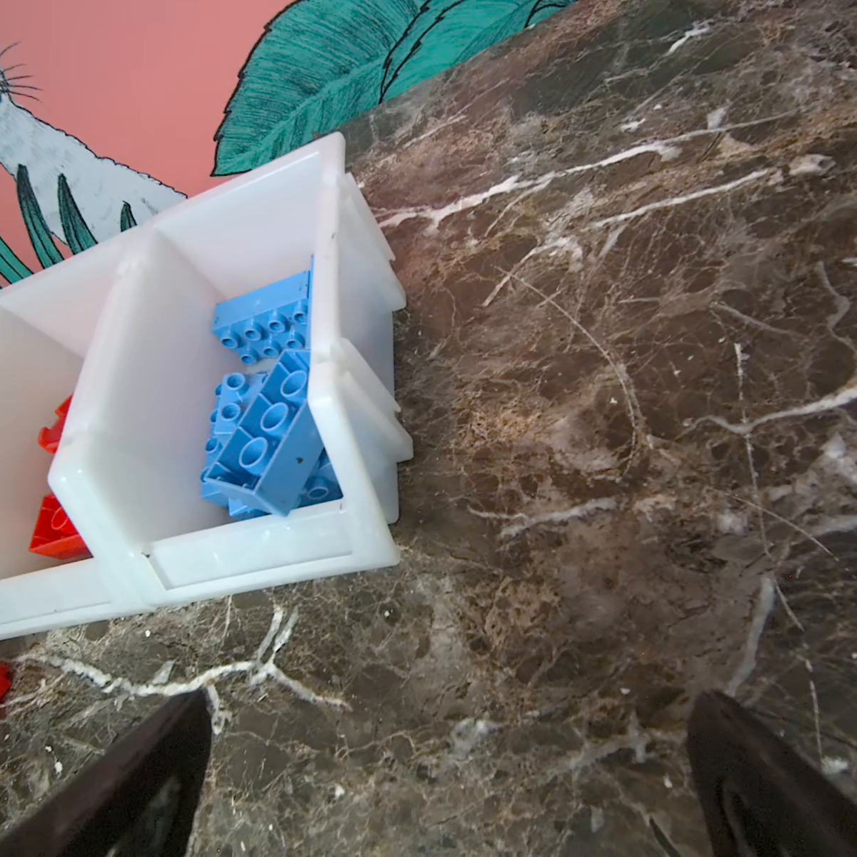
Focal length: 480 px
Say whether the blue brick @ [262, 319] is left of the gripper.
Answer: Yes
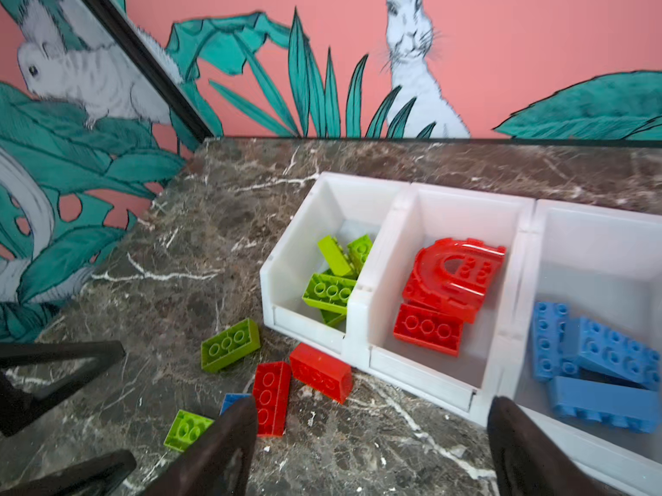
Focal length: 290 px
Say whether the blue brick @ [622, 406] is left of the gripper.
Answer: No
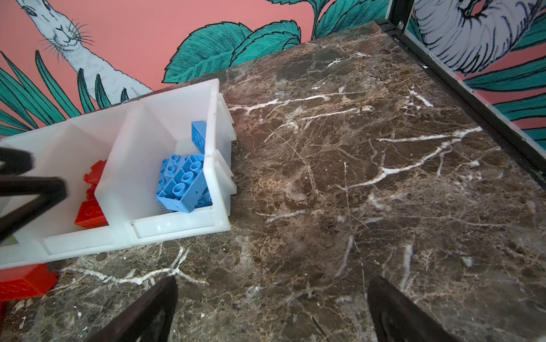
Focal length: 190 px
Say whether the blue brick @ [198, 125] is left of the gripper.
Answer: Yes
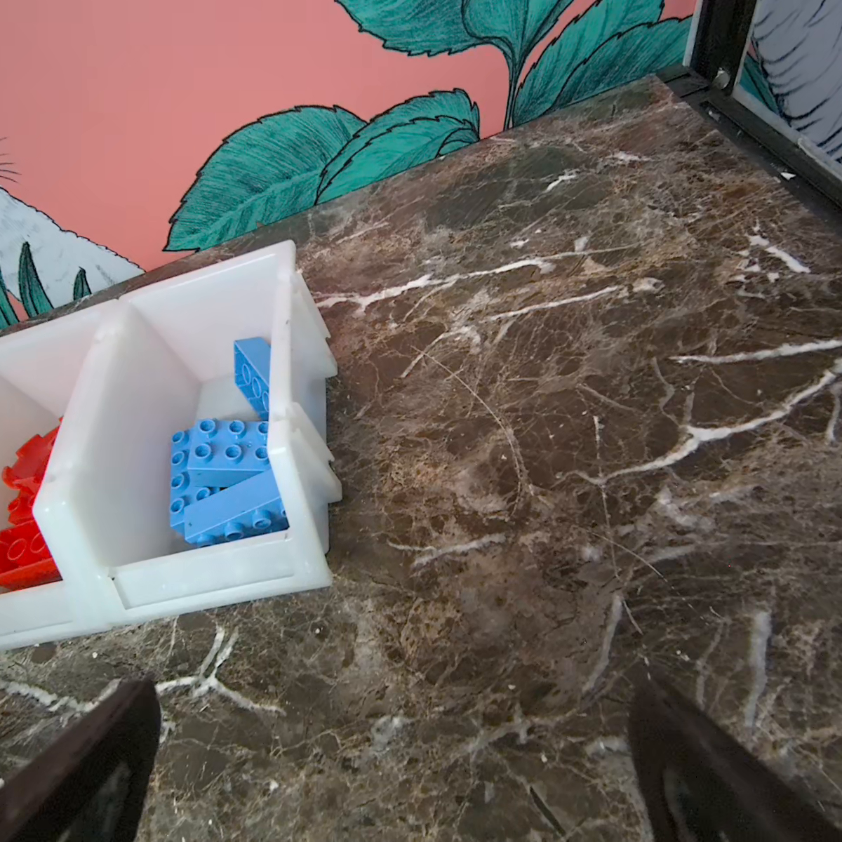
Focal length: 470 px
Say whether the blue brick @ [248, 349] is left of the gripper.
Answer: Yes
